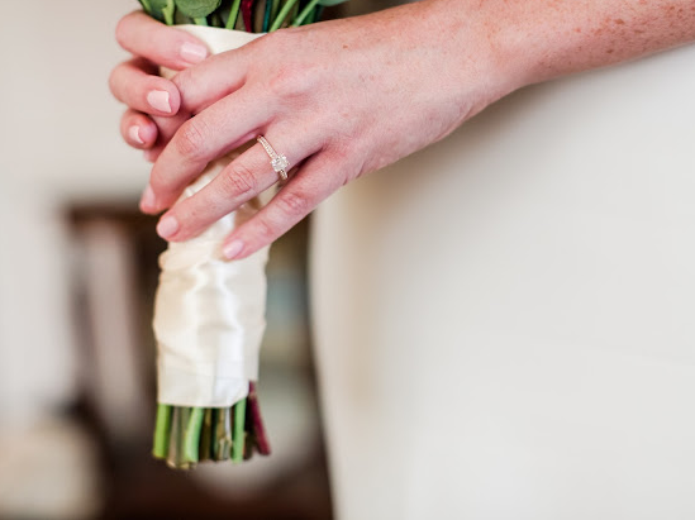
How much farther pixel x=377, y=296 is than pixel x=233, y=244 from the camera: 10.9 cm.
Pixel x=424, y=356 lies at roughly 50.3 cm from the camera.
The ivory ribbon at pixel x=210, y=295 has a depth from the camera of 43.5 cm.
